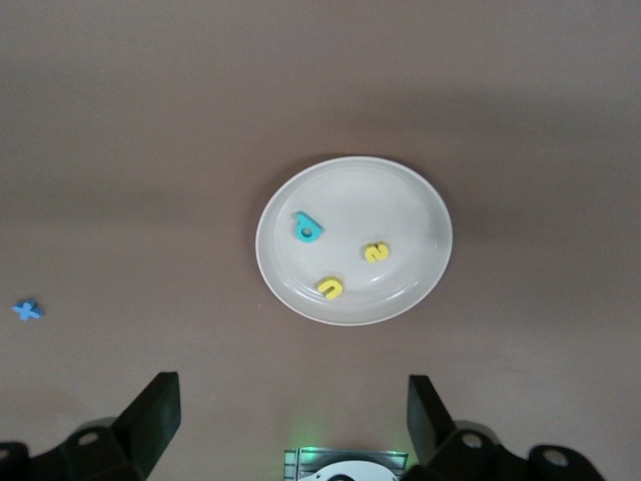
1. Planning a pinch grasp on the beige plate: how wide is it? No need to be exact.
198 mm.
